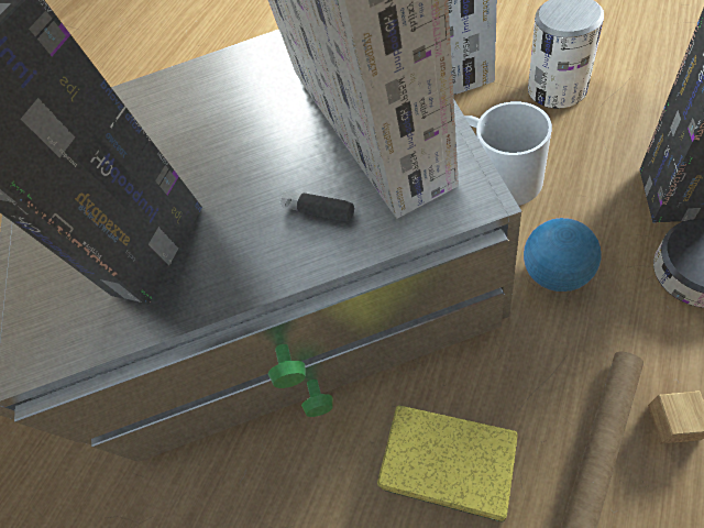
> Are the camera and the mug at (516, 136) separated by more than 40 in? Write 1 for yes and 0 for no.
0
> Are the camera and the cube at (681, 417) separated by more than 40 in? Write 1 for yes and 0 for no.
0
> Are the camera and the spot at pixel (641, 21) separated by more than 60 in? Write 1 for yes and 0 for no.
0
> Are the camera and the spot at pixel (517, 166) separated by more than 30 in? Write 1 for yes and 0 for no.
0
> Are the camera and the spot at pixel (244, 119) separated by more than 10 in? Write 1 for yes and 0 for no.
1
